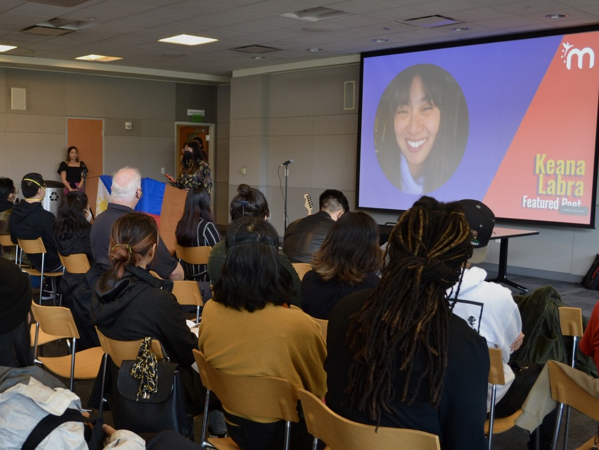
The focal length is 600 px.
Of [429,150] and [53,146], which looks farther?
[53,146]

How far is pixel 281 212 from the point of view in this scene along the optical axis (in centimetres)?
1156

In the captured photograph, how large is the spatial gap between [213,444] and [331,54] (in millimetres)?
8527

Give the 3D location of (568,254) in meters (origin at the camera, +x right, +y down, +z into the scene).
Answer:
(3.46, 0.38, 7.73)

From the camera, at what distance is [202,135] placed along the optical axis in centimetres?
1398

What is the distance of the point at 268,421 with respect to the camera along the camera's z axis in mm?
2254

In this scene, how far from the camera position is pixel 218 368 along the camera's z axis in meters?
2.30

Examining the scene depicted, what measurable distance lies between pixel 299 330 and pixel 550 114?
21.4 ft

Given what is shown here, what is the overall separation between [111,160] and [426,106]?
22.6ft

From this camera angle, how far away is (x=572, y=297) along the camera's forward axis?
693 cm

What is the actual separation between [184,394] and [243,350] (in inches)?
15.3

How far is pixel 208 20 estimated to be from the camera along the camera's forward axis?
7.66 m

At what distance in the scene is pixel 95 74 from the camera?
40.6ft

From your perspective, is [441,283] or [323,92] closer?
[441,283]

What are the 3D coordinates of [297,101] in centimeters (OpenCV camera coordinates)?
(-3, -226, 1109)

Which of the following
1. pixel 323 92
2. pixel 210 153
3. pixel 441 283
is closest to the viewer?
pixel 441 283

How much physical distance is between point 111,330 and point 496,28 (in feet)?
22.2

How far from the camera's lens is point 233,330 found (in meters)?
2.27

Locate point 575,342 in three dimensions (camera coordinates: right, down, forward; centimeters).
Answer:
(134, 57, 294)

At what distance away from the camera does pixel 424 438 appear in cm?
157

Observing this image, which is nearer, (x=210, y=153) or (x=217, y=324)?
(x=217, y=324)

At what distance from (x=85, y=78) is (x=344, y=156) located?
5.76 m

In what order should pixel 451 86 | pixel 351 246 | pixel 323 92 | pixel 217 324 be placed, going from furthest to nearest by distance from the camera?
pixel 323 92 > pixel 451 86 > pixel 351 246 > pixel 217 324
